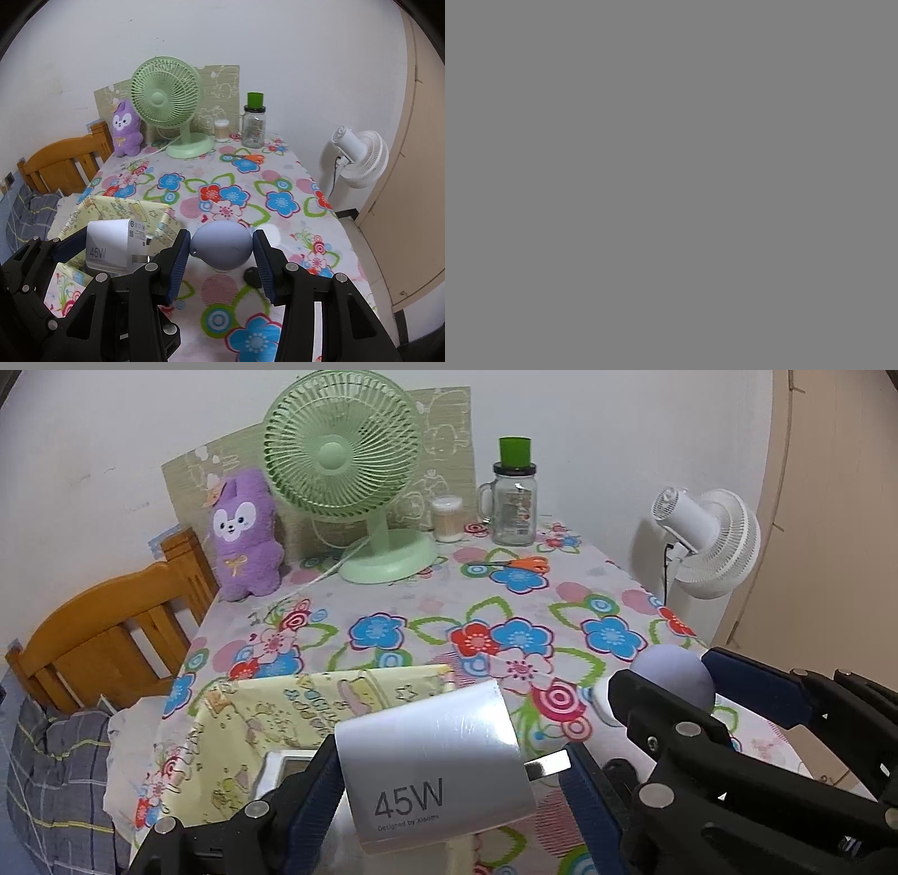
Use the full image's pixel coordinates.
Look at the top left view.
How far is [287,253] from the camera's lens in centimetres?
27.5

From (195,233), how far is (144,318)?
78 millimetres

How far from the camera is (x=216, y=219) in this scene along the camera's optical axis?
344 mm

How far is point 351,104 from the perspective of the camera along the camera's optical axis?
1.863 feet

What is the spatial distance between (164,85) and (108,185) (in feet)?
1.108

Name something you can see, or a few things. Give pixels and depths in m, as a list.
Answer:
- flowered tablecloth (223, 172): 0.465 m
- box (119, 207): 0.263 m
- white case (274, 233): 0.291 m

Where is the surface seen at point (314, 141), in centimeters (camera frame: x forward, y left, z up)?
(71.0, -44.4, 23.5)

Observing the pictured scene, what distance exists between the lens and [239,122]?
0.646m

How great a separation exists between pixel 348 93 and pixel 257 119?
0.529 metres

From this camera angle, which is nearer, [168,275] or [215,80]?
[168,275]

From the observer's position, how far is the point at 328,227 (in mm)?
306

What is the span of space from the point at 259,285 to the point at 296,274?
0.197m

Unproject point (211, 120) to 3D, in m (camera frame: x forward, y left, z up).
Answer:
(0.636, 0.036, 0.276)

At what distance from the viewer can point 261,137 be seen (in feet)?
1.779

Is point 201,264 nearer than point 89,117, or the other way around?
point 201,264

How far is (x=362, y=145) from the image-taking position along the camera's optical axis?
20.51 inches

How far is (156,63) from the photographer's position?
0.319 meters

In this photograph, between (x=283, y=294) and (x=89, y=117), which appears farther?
(x=89, y=117)
